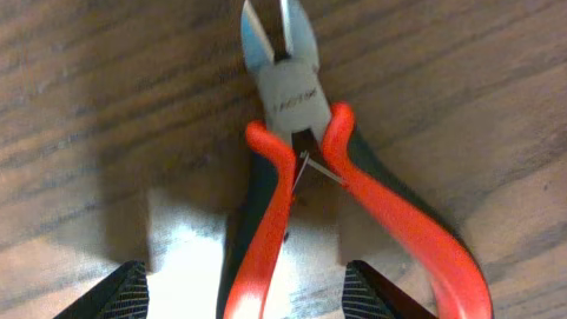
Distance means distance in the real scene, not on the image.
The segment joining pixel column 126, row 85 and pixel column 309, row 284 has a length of 71 mm.
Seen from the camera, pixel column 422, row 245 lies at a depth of 95 mm.
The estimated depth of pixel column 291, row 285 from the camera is 107 mm.
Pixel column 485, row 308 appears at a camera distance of 102 mm.
